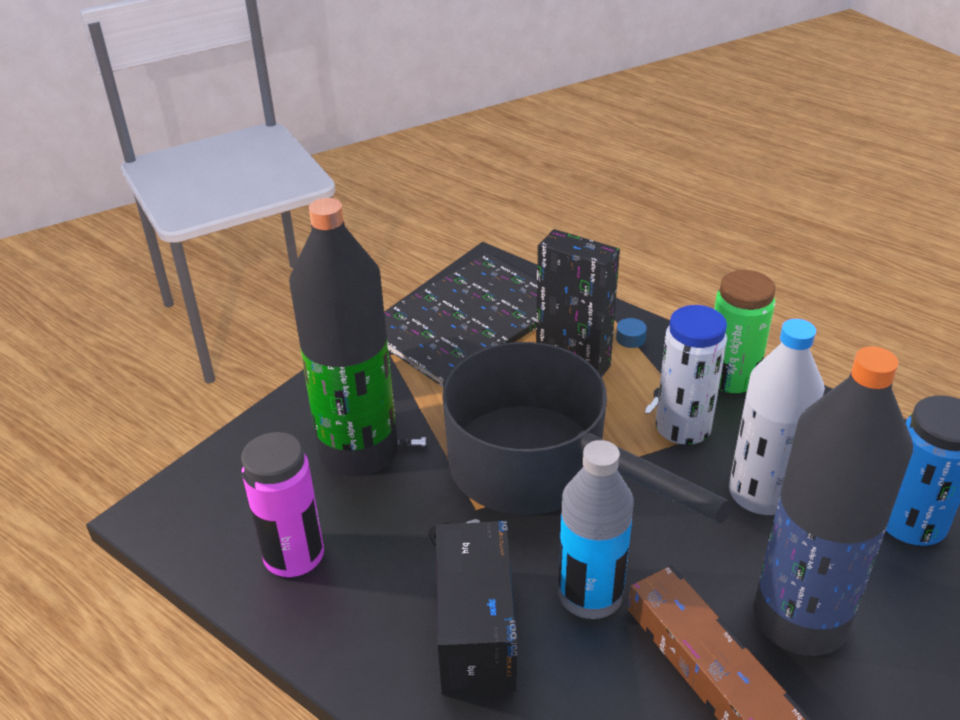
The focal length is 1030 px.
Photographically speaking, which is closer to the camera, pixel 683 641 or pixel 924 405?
pixel 683 641

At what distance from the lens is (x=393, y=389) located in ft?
3.98

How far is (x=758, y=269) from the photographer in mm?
2990

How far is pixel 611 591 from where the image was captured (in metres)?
0.94

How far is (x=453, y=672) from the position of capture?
2.884 ft

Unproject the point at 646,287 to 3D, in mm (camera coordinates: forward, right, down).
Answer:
(2933, 476, -207)

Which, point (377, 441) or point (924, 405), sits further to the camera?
point (377, 441)

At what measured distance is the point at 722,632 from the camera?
90.0 centimetres

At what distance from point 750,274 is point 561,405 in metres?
0.26

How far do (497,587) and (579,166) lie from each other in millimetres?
2736

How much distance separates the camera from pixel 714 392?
1088 mm

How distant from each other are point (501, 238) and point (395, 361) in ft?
6.35

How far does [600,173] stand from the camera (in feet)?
11.27

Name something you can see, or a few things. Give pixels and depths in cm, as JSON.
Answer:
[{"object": "bottle", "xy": [344, 346], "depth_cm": 99.1}, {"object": "jar", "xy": [690, 374], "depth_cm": 106.1}]

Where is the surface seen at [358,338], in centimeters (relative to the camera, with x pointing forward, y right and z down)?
(99.1, -11.7, -2.1)

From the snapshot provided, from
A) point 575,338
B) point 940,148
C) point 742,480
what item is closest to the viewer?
point 742,480

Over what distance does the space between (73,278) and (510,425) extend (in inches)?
89.16

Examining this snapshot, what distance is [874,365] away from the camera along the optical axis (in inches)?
29.63
